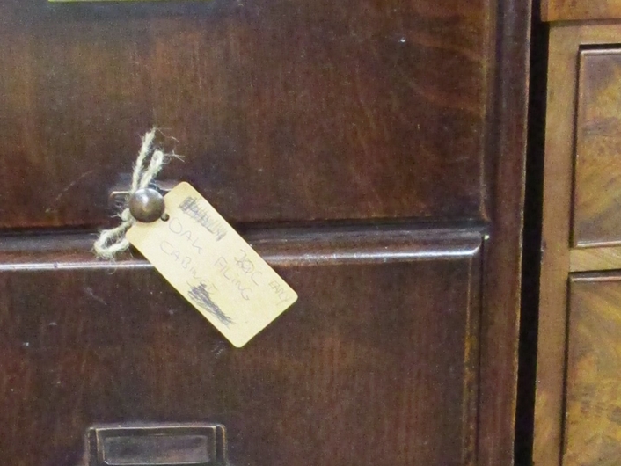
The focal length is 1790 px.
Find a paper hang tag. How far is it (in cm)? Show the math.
Pixel: (212, 265)
Edges: (160, 216), (271, 324)
Span in pixels = √((271 − 160)² + (324 − 216)²) = 155 px
Physical span ≈ 9.1 cm
Distance = focal length × physical span ÷ span in pixels = 1790 × 9.1 ÷ 155 = 105.1 cm
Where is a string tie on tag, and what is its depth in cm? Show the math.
Pixel: (138, 181)
Edges: (105, 256), (154, 127)
Span in pixels = √((154 − 105)² + (256 − 127)²) = 138 px
Physical span ≈ 8.0 cm
Distance = focal length × physical span ÷ span in pixels = 1790 × 8.0 ÷ 138 = 103.8 cm
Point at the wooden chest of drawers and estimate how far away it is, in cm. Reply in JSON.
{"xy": [27, 411], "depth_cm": 110.1}
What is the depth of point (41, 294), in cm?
106.9
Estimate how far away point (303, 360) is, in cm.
108.5
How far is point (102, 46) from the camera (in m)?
1.01
